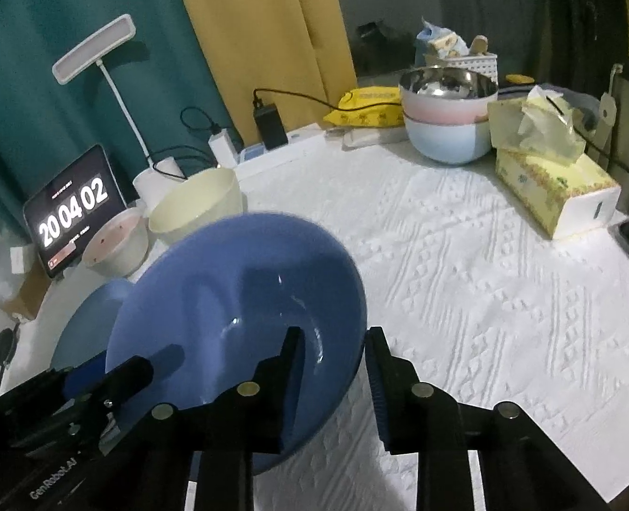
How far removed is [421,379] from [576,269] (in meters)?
0.165

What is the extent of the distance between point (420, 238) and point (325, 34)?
1.150 feet

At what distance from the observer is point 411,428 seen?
0.212ft

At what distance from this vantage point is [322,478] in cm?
13.8

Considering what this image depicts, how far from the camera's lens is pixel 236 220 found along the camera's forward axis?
20.0cm

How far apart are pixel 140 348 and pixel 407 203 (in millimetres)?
277

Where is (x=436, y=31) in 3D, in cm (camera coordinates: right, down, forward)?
(18.6, -35.9, 32.5)

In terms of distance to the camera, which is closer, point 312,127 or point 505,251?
point 505,251

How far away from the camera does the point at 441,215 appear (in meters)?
0.262

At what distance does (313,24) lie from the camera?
0.335 m

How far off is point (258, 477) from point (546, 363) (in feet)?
0.678

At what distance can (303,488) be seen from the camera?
13.5cm

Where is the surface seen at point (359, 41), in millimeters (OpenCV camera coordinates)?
(103, -535, 567)

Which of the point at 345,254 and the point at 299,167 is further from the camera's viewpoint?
the point at 299,167

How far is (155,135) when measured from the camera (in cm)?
43.2

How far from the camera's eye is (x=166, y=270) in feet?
0.634

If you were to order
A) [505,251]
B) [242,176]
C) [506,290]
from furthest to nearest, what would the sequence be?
[242,176], [505,251], [506,290]

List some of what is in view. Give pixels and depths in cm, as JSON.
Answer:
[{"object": "tablecloth", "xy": [479, 281], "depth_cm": 19.9}]
